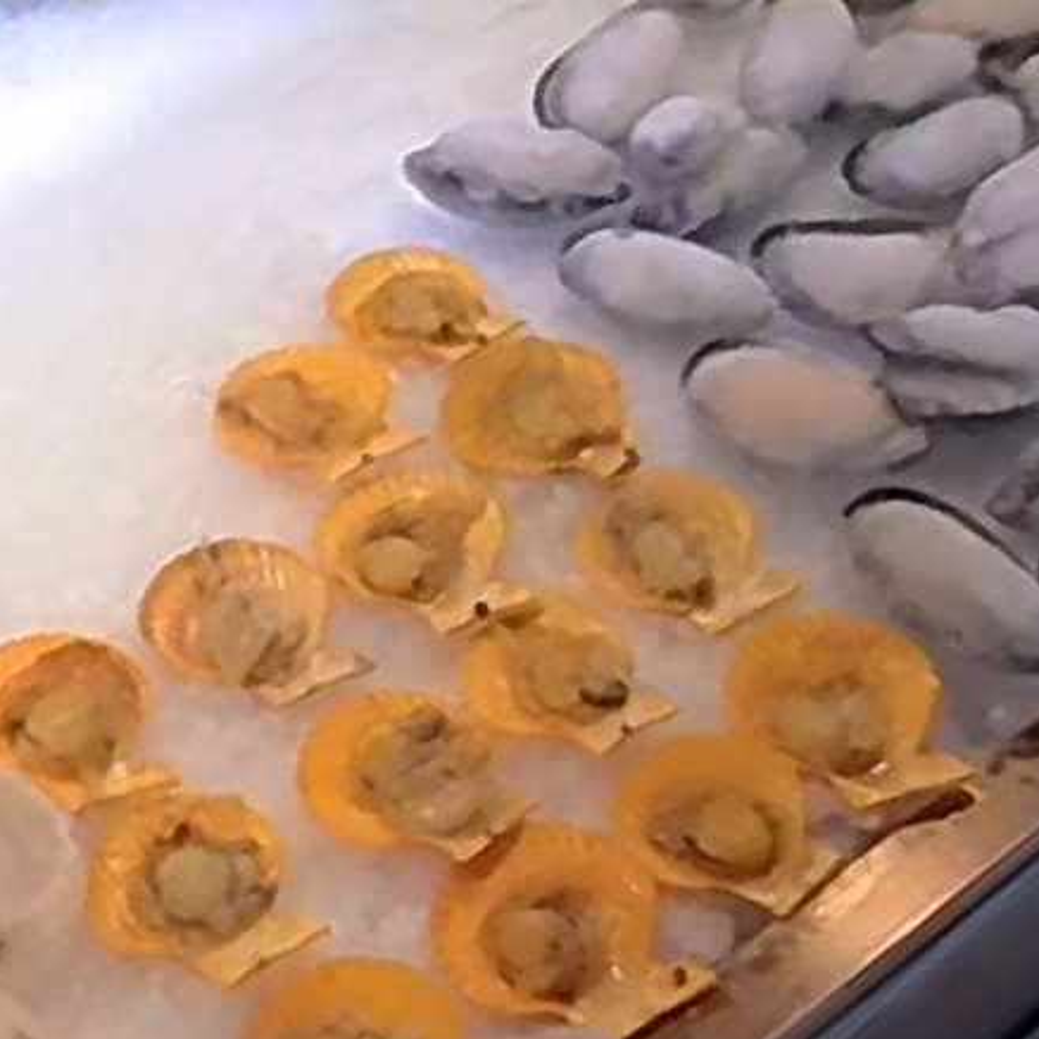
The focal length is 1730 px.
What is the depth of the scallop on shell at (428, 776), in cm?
53.3
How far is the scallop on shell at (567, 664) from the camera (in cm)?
55.8
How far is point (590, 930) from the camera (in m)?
0.495
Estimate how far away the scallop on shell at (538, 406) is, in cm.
62.4
